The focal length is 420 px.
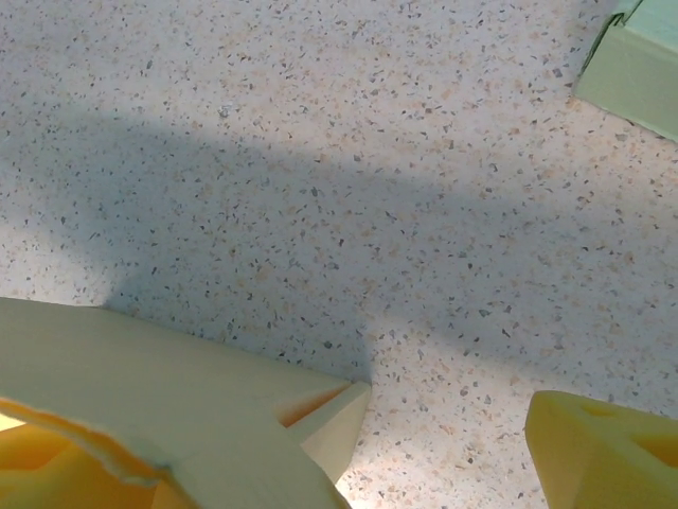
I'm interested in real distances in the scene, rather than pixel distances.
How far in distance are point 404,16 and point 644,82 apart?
0.114 meters

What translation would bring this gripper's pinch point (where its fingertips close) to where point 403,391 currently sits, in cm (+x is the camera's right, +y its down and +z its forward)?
(2.6, 2.4, 8.8)

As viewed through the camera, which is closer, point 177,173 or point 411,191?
point 411,191

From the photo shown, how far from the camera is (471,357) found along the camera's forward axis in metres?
0.176

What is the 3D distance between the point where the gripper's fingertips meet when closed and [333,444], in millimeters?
57

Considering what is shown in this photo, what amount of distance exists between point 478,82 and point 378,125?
50 mm

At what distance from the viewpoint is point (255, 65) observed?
0.227 m

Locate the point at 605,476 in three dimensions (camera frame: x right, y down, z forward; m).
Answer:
(0.043, 0.035, 0.067)

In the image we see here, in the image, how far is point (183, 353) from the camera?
0.159 metres

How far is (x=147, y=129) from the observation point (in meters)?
0.238

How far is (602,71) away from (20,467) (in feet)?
0.701

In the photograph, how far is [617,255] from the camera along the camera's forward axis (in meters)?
0.169

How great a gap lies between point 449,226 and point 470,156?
0.034m

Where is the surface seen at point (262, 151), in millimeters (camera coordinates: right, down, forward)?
(-41, -56, 217)

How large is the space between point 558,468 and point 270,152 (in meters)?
0.184

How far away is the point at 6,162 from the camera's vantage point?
261 mm

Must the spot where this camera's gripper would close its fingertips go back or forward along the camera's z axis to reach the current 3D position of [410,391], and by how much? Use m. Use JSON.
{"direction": "forward", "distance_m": 0.087}

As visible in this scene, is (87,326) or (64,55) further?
(64,55)

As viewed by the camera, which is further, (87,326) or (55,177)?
(55,177)

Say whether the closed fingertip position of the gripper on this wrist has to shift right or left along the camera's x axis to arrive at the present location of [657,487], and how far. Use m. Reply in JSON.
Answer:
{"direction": "right", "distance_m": 0.042}

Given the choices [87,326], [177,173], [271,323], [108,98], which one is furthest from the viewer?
[108,98]

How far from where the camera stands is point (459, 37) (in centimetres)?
20.0

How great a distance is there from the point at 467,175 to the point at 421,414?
0.354ft

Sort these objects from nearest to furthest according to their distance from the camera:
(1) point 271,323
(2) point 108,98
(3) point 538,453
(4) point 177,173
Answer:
(3) point 538,453
(1) point 271,323
(4) point 177,173
(2) point 108,98

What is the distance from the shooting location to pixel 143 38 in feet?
0.820

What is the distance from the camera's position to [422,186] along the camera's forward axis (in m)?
0.193

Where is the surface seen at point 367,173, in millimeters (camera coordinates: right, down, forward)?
(13, -41, 201)
